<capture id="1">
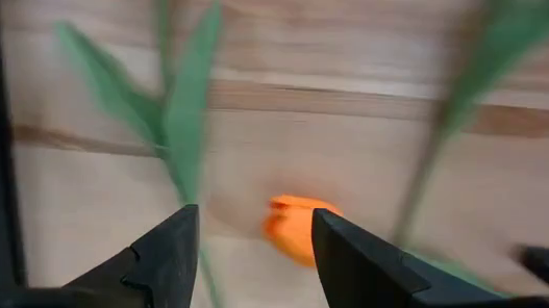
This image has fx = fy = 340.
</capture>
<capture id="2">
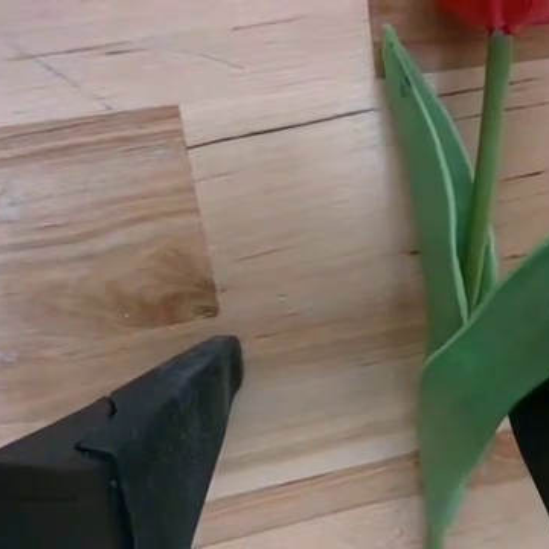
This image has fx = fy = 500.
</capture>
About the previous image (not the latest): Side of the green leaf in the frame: left.
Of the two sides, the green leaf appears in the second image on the right.
